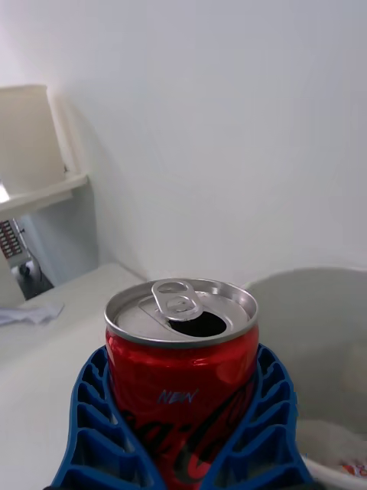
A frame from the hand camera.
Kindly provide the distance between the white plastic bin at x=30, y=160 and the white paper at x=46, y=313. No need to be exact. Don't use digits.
Four hundred twelve millimetres.

